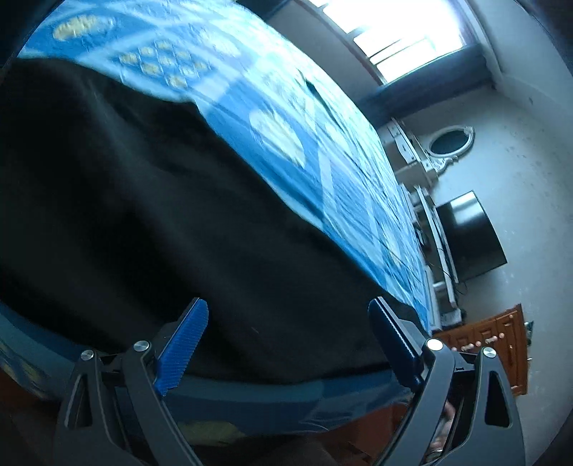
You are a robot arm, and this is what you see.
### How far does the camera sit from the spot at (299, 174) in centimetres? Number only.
33.0

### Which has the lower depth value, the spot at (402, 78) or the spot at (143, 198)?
spot at (143, 198)

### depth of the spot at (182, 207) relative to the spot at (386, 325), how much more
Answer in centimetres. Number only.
7.4

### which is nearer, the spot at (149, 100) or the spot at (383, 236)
spot at (149, 100)

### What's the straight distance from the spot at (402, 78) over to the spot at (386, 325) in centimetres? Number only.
336.6

